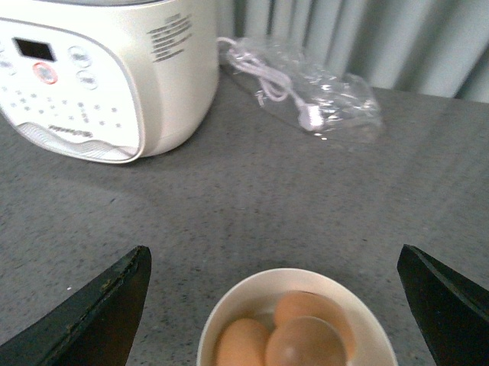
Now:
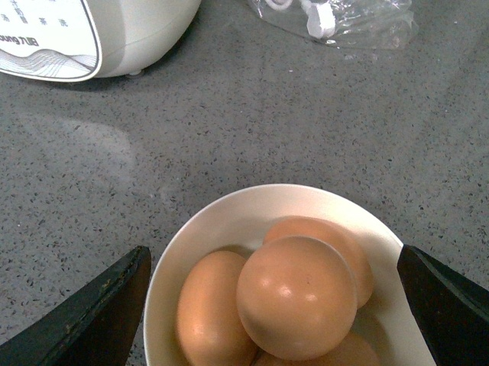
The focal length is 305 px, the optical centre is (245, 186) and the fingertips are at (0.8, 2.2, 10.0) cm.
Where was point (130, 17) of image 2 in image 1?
[168, 118]
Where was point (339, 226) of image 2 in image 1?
[331, 302]
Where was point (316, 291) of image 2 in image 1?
[323, 361]
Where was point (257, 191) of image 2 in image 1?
[270, 273]
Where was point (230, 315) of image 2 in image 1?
out of view
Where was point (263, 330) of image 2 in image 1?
out of view
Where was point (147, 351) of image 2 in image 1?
out of view
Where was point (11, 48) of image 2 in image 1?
[66, 136]
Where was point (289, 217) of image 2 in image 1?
[294, 292]
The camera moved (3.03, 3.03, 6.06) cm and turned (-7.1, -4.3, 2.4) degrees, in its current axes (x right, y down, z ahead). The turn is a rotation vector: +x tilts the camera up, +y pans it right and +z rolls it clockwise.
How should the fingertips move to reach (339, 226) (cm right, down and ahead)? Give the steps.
Match in image 1: (331, 302)
Lens distortion: small
With the camera's turn undone = (331, 302) rotated by (7.1, 4.3, -2.4) degrees = (357, 259)
Shift in y = 259 - 226 = 33 px
Pixels from centre = 259 - 186 = 73 px
Depth = (focal length × move down - pixels from centre × move ahead) / shift = (305 × 3.03 - 73 × 6.06) / 33 = (924.15 - 442.38) / 33 = 481.77 / 33 = 14.6 cm
Right of the camera = (x - centre x) × depth / focal length = (339 - 245) × 14.6 / 305 = 4.5 cm
Down from the camera = (y - centre y) × depth / focal length = (226 - 186) × 14.6 / 305 = 1.9 cm
From the fingertips = (right, down, depth) - fingertips = (4.5, 1.9, 14.6) - (0.8, 2.2, 10.0) = (3.7, -0.3, 4.6) cm
Would the fingertips close on that exact spot? no
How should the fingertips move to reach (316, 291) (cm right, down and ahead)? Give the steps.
Match in image 1: (323, 361)
Lens distortion: small
With the camera's turn undone = (323, 361) rotated by (7.1, 4.3, -2.4) degrees = (349, 313)
Shift in x = 349 - 316 = 33 px
Pixels from centre = 349 - 245 = 104 px
Depth = (focal length × move right - pixels from centre × move ahead) / shift = (305 × 3.03 - 104 × 6.06) / 33 = (924.15 - 630.24) / 33 = 293.91 / 33 = 8.9 cm
Right of the camera = (x - centre x) × depth / focal length = (316 - 245) × 8.9 / 305 = 2.1 cm
Down from the camera = (y - centre y) × depth / focal length = (291 - 186) × 8.9 / 305 = 3.1 cm
From the fingertips = (right, down, depth) - fingertips = (2.1, 3.1, 8.9) - (0.8, 2.2, 10.0) = (1.3, 0.9, -1.1) cm
Would the fingertips close on that exact spot? yes
